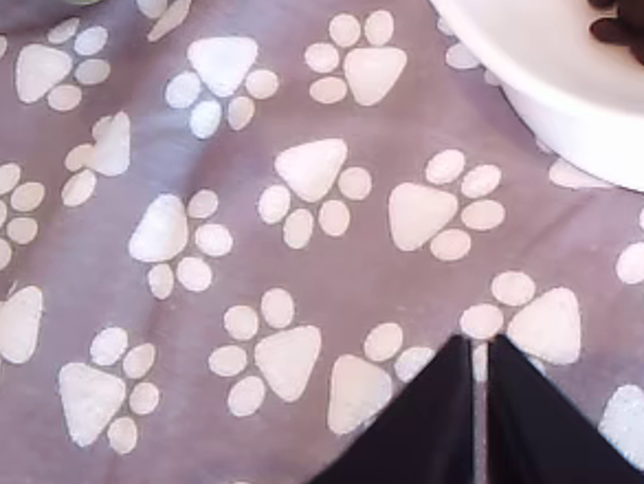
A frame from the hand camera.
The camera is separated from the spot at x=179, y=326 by 29.3 centimeters.
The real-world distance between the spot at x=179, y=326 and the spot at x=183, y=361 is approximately 1.0 centimeters.
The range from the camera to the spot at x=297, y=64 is 30.1 centimeters.
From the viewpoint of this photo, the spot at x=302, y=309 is 28.1 centimeters away.
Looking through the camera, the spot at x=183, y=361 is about 29.0 centimeters away.
